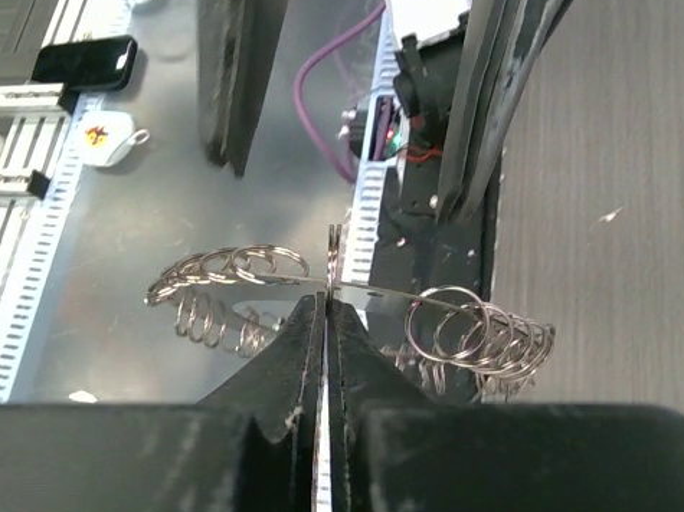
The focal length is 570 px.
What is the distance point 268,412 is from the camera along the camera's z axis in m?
0.075

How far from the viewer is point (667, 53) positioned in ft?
1.813

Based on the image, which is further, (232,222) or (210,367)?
(232,222)

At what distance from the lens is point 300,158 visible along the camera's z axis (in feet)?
1.970

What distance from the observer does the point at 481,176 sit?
111mm

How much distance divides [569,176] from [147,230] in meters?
0.437

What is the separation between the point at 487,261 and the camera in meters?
0.525

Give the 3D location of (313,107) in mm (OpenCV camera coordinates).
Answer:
(-32, -165, 618)

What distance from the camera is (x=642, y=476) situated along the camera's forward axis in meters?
0.032

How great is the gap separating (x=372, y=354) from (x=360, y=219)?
465 millimetres

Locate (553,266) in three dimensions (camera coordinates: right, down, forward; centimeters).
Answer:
(19.1, 1.0, 51.1)

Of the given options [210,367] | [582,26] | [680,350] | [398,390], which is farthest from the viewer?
[582,26]

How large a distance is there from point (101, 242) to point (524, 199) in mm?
449

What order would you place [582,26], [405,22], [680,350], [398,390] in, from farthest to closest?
[582,26] > [680,350] > [405,22] > [398,390]

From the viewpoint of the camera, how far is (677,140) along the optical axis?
0.523 metres

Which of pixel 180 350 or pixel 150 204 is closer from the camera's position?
pixel 180 350

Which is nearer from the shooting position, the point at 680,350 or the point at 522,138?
the point at 680,350

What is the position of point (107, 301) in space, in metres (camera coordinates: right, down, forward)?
(-0.248, 0.048, 0.593)

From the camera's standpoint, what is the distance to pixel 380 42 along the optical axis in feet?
2.046

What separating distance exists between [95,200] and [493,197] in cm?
43.8

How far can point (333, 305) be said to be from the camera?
0.444ft

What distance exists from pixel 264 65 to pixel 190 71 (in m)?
0.601

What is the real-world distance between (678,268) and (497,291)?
0.154m
